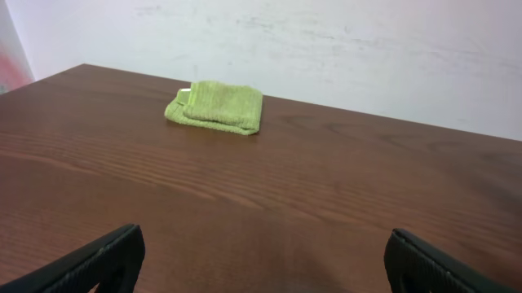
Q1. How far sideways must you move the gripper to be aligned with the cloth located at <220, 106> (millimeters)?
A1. 78 mm left

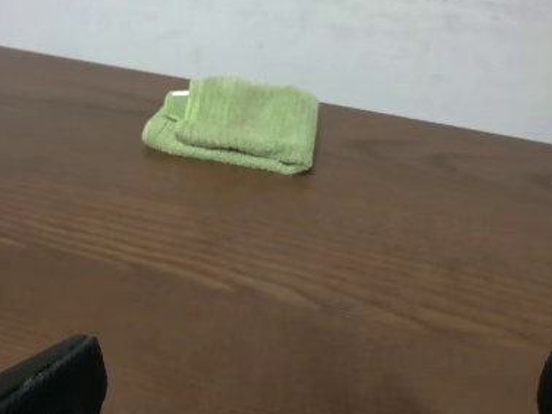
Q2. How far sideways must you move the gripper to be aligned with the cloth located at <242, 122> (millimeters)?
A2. 78 mm left

